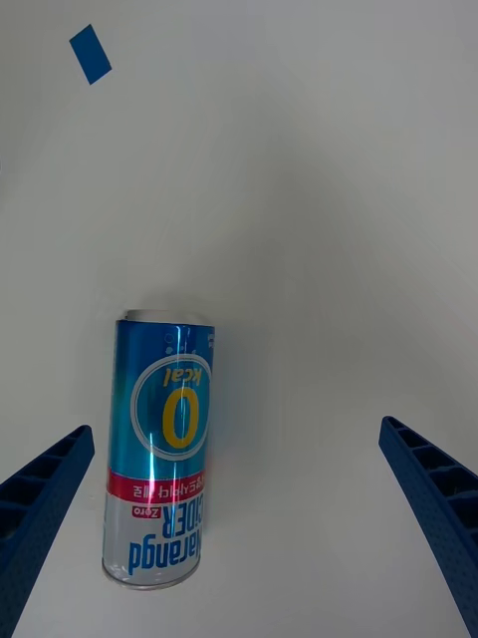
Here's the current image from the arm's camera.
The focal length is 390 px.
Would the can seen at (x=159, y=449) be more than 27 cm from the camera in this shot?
No.

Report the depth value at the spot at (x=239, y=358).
About 22.9 cm.

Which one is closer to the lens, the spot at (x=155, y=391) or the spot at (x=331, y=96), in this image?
The spot at (x=155, y=391).

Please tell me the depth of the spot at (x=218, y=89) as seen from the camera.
About 23.7 cm.

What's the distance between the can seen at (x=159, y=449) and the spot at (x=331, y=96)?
About 21.2 cm.

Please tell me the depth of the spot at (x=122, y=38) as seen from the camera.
About 25.4 cm.

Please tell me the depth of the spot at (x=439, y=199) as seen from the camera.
About 20.4 cm.

